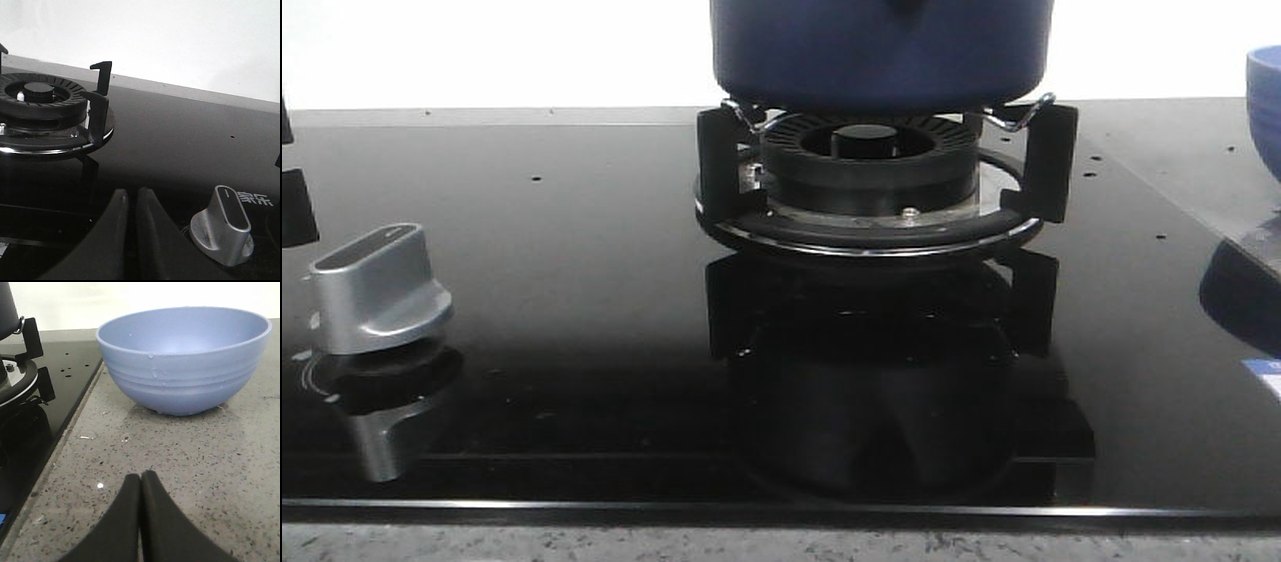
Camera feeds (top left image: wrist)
To grasp the silver knob at [225, 224], the jaws have to slide right.
Projected onto the approach axis, the distance from the fingertips to the silver knob at [225, 224] comes to 46 mm.
Seen from the wrist camera, the silver knob at [225, 224] sits off the gripper axis vertically, at 44 mm down.
